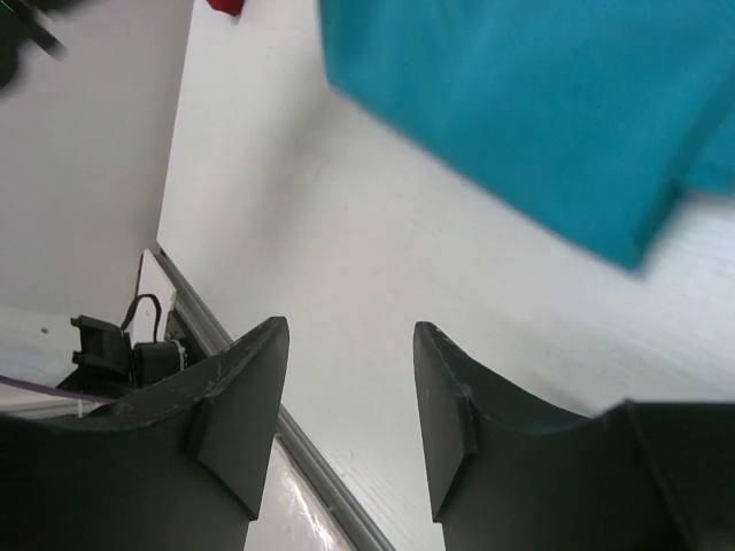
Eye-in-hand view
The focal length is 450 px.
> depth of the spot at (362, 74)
12.5 in, roughly.
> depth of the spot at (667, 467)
1.3 in, roughly.
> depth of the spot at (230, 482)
3.5 in, roughly.
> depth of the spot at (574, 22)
7.8 in, roughly.
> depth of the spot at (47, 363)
17.3 in, roughly.
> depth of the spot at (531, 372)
8.6 in, roughly.
